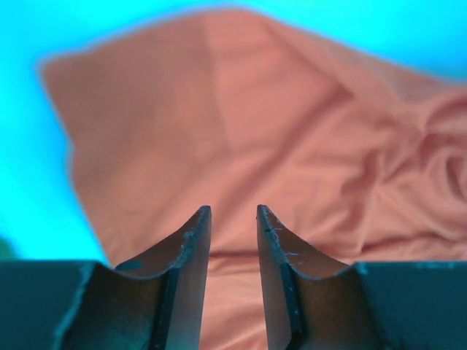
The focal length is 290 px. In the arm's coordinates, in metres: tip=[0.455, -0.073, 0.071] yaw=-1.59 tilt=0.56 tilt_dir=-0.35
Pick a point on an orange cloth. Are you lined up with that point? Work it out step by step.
Orange cloth: at (240, 125)
Spot straight below the gripper: (217, 174)
Gap right in the image ≈ 0.017 m
Gap up in the image ≈ 0.034 m
Image right, in the arm's axes = (cos(yaw), sin(yaw)) = (cos(-1.59), sin(-1.59)) = (-0.019, -1.000)
Image up, in the arm's axes = (-sin(yaw), cos(yaw)) = (1.000, -0.019)
Move = gap right · image right + gap up · image up = 0.017 · (-0.019, -1.000) + 0.034 · (1.000, -0.019) = (0.034, -0.018) m
New position = tip + move = (0.455, -0.073) + (0.034, -0.018) = (0.489, -0.091) m
Distance to move = √(0.034² + (-0.018)²) = 0.038 m
Lined up (within 0.02 m)? 0.038 ≥ 0.02, so no
